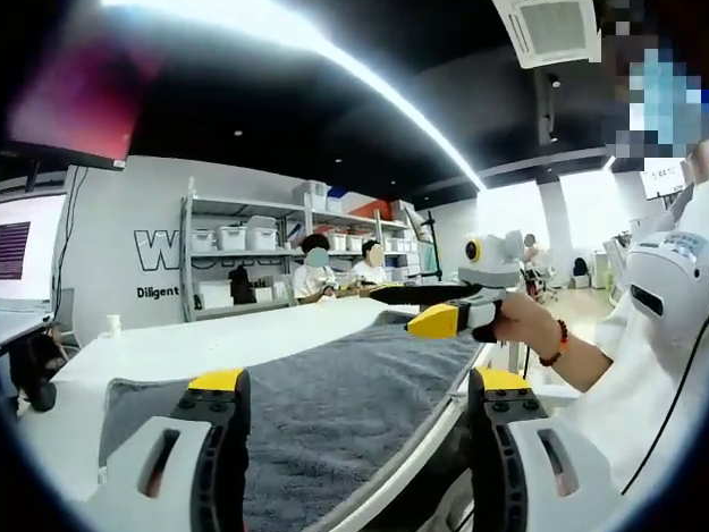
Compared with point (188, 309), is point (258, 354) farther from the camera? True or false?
False.
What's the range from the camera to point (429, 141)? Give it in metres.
3.19 m.
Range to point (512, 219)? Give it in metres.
4.61 m.
